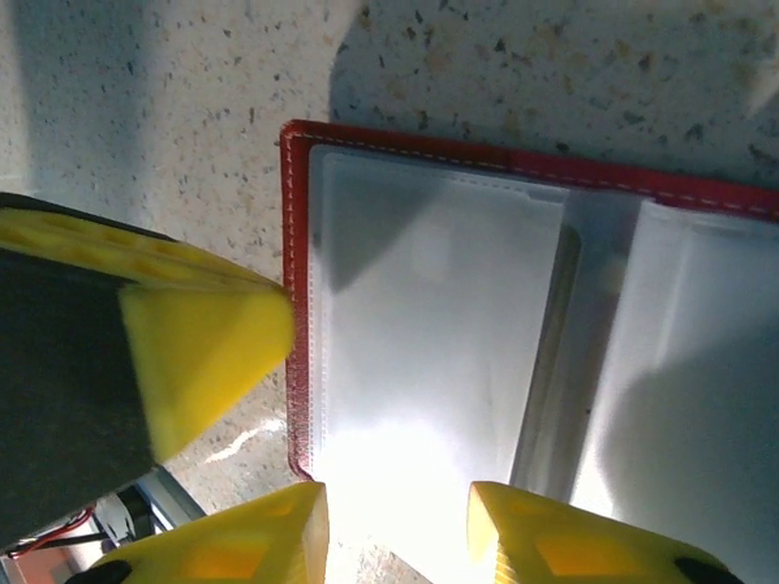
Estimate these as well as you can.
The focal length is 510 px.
Prompt: Tell me which way, left or right, the TCP should go for the red cover located at (684, 192).
Response: right

Prompt: Up or down, going by the wrist camera, to point the end effector at the red cover located at (684, 192)?
Response: up

Prompt: How far is the red cover located at (684, 192) in front of your fingers, counting only the direction they point? In cm, please. Number only.
Response: 0.6

